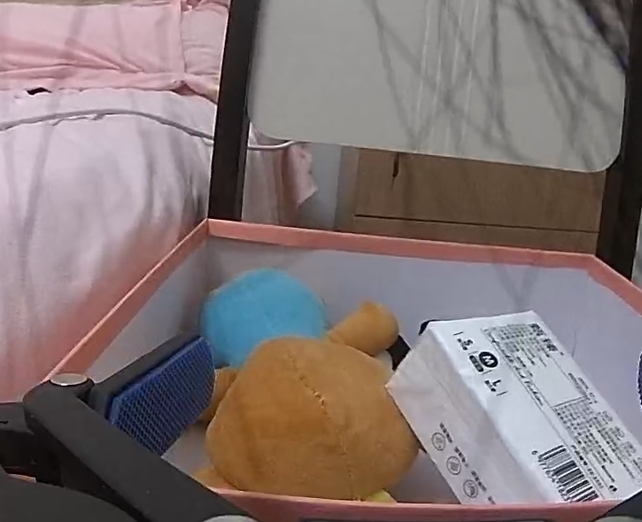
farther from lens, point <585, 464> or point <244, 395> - Point <244, 395>.
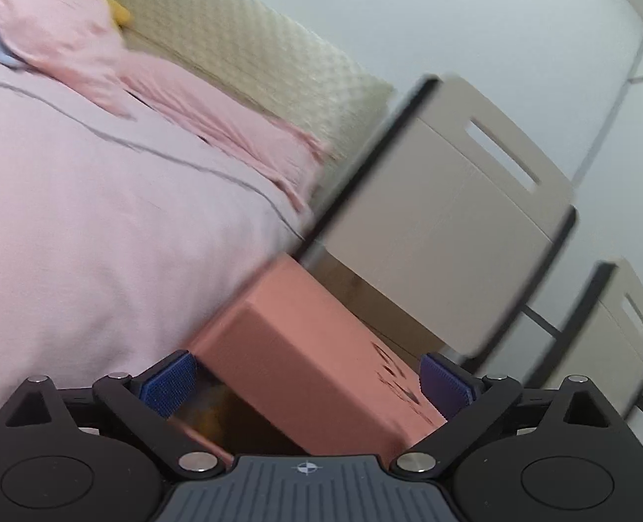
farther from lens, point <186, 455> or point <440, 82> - Point <440, 82>.
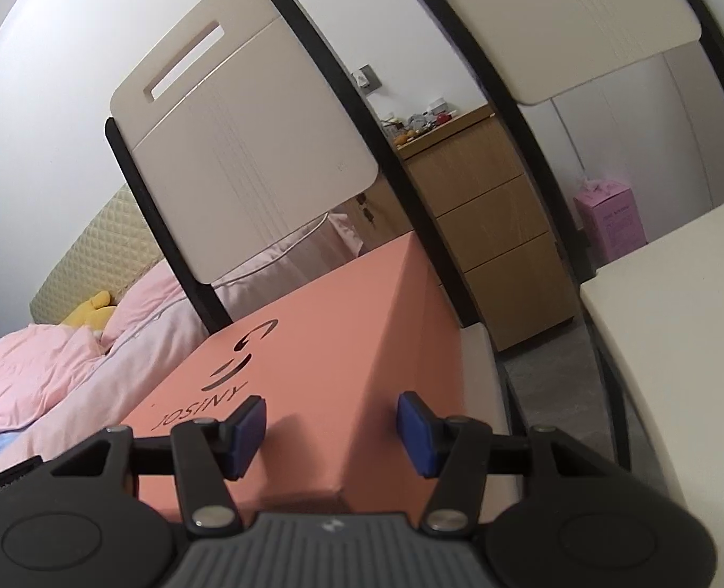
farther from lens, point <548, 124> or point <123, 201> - Point <123, 201>.
